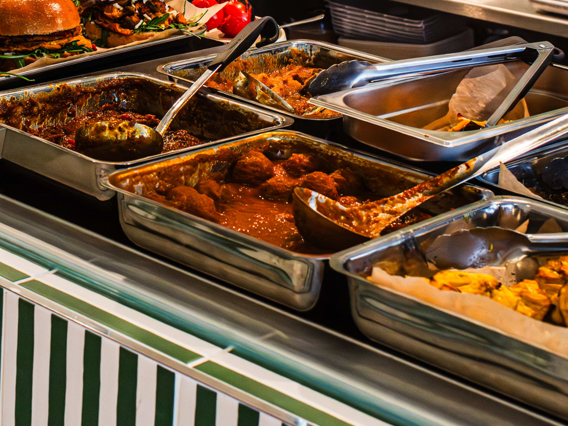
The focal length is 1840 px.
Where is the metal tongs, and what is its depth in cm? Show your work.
Pixel: (439, 64)
Opposite edges: (303, 89), (561, 56)
Size in pixels = sqrt((561 - 303)^2 + (89 - 56)^2) = 260 px
Real size ≈ 26.6 cm
Distance = focal length * real size / size in pixels = 1840 * 26.6 / 260 = 188.2 cm
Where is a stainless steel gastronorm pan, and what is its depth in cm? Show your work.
Pixel: (244, 248)
Opposite edges: (122, 226), (489, 196)
Size in pixels = sqrt((489 - 122)^2 + (226 - 196)^2) = 368 px
Real size ≈ 33.0 cm
Distance = focal length * real size / size in pixels = 1840 * 33.0 / 368 = 165.0 cm
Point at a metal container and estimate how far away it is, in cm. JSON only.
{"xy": [19, 75], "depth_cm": 194.5}
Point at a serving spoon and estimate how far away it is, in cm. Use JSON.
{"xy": [394, 207], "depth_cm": 166.3}
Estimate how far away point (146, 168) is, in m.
1.724
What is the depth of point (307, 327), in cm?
158.2
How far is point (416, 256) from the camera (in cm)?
157.2
